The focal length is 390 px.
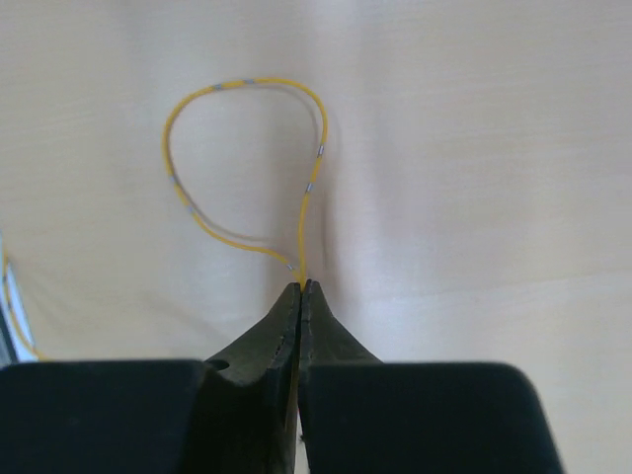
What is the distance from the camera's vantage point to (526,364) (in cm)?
17.9

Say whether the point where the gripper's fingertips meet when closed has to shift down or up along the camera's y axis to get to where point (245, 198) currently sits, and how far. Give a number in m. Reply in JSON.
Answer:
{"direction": "up", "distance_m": 0.036}

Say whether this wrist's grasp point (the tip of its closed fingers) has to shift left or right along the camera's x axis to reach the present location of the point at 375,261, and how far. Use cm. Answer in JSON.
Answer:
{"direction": "right", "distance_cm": 3.0}

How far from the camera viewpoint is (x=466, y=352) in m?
0.177

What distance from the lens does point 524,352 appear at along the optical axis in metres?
0.177

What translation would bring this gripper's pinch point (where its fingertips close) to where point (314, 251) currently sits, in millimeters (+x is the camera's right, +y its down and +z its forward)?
(4, -14, 15)

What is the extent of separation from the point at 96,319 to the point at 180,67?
113 mm

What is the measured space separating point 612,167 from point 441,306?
0.293 feet

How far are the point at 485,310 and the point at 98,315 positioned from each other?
171mm

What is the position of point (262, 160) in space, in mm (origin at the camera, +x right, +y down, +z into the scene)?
(-22, -31, 155)

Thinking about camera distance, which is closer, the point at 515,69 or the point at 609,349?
the point at 515,69

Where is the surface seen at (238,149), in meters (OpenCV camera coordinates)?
(-0.031, -0.035, 0.154)

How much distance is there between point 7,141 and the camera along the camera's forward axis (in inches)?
5.99

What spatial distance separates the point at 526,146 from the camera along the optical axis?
0.507ft

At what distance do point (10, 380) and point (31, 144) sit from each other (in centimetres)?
15.6

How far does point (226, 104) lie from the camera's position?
150 millimetres

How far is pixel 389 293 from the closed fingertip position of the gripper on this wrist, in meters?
0.042

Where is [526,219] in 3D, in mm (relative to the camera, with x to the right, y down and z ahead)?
(87, -8, 162)

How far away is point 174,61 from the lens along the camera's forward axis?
146mm

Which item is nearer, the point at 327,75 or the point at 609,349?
the point at 327,75

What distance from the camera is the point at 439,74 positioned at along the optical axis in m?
0.148

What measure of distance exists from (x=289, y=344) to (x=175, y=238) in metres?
0.095

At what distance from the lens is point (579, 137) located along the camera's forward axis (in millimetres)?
154

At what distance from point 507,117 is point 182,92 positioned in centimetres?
12.6
